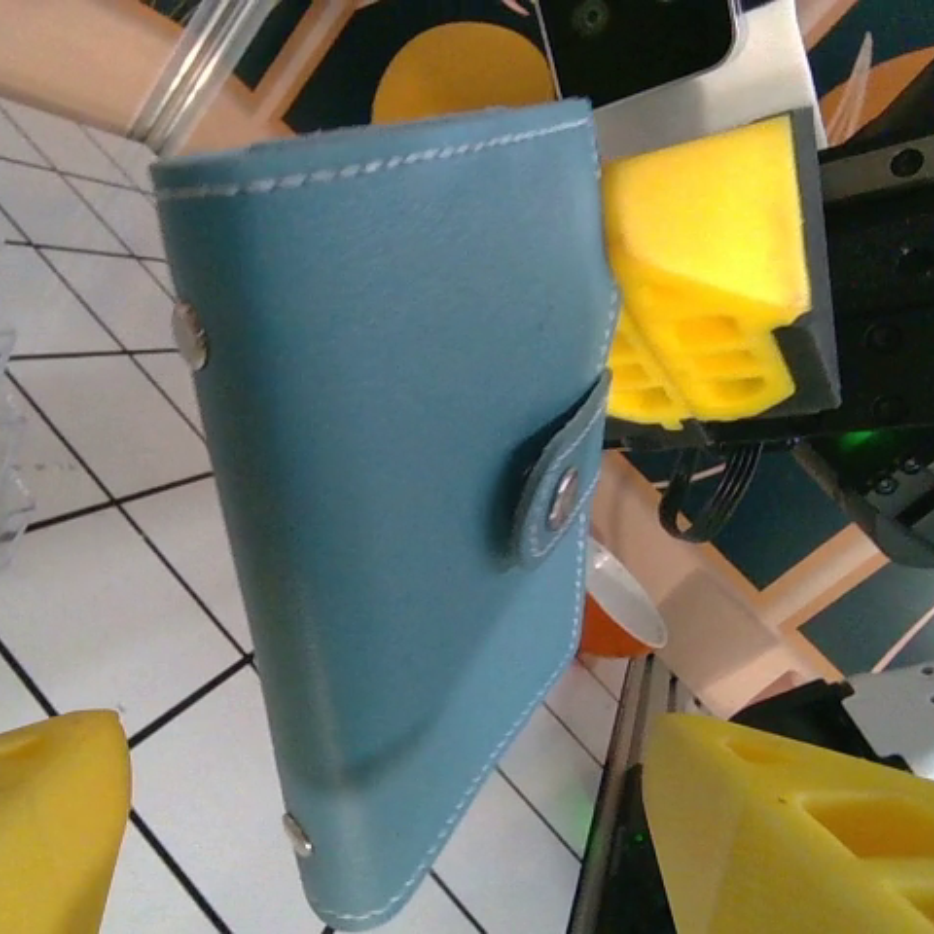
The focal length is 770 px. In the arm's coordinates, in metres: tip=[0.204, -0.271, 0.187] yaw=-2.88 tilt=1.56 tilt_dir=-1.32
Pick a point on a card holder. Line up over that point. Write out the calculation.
Card holder: pixel (376, 487)
Where the gripper would land: (374, 759)
Error right in the image ≈ -0.021 m
Error up in the image ≈ 0.007 m
Image right, in the arm's axes = (cos(yaw), sin(yaw)) = (cos(-2.88), sin(-2.88)) = (-0.966, -0.259)
Image up, in the arm's axes = (-sin(yaw), cos(yaw)) = (0.259, -0.966)
Move = error right · image right + error up · image up = -0.021 · (-0.966, -0.259) + 0.007 · (0.259, -0.966) = (0.022, -0.001) m
Target = tip + move = (0.204, -0.271) + (0.022, -0.001) = (0.226, -0.272) m
Length of the move = √(0.022² + (-0.001)²) = 0.022 m
Lined up before moving (within 0.02 m)? 0.022 ≥ 0.02, so no
